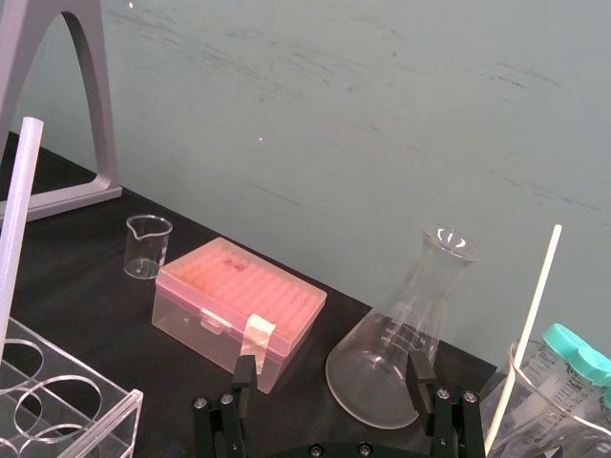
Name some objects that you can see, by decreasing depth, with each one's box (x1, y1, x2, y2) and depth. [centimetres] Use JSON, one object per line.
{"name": "small glass beaker", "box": [124, 215, 173, 280], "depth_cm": 32.3}
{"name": "gray plastic stand", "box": [0, 0, 121, 220], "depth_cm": 28.9}
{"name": "pink pipette tip box", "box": [153, 238, 327, 393], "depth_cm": 28.4}
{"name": "glass Erlenmeyer flask", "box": [326, 224, 477, 429], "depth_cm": 27.9}
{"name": "small glass beaker", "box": [480, 343, 611, 458], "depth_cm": 24.2}
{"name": "white plastic rod", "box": [0, 117, 44, 362], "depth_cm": 14.9}

